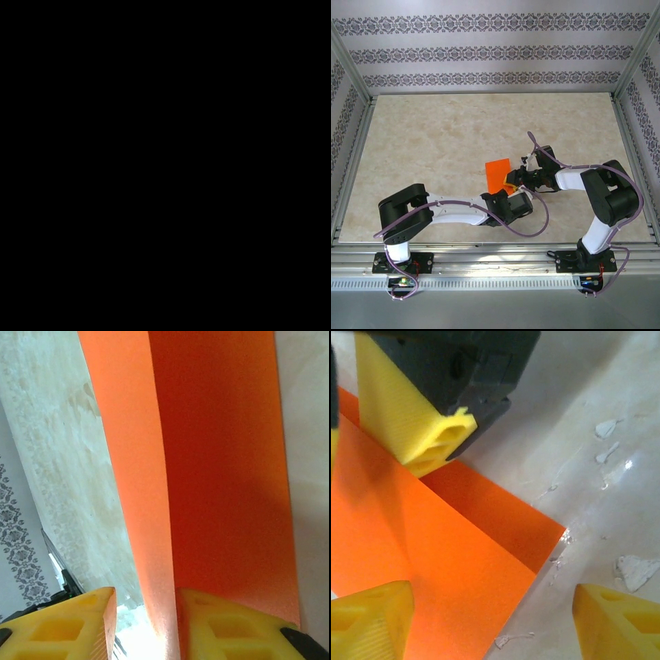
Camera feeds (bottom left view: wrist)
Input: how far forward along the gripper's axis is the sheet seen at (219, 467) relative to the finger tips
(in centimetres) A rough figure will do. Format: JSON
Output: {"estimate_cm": 1}
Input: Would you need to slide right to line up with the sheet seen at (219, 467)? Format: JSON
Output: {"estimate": true}
